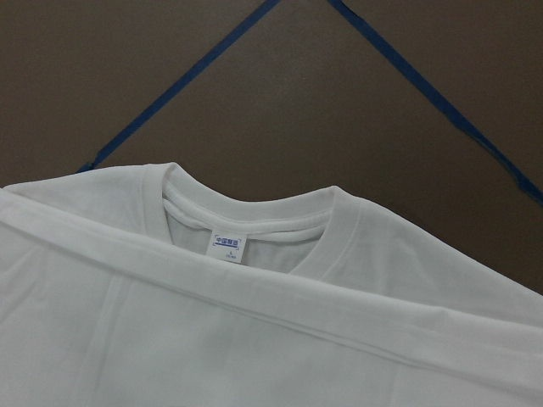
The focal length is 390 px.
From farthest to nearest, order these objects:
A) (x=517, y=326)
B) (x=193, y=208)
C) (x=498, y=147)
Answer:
(x=193, y=208), (x=498, y=147), (x=517, y=326)

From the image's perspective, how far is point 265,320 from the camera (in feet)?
0.995

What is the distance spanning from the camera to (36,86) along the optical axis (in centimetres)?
39.8

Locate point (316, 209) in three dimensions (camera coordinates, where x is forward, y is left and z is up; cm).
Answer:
(31.7, -3.5, -0.6)

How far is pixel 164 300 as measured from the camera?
32.7 cm

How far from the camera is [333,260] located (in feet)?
1.010

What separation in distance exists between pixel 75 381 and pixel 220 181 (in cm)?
21.1

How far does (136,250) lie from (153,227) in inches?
0.94

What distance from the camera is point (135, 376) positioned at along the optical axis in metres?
0.322

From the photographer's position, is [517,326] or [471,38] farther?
[471,38]

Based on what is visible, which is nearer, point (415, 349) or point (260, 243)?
point (415, 349)

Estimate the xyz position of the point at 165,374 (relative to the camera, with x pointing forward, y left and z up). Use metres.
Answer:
(0.316, 0.086, -0.139)

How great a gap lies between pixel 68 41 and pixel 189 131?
0.173 metres

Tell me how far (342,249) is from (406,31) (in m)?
0.187

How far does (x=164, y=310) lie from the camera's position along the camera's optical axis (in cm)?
32.6

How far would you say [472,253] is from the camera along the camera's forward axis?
0.287 meters

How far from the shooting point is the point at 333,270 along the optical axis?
0.307 meters
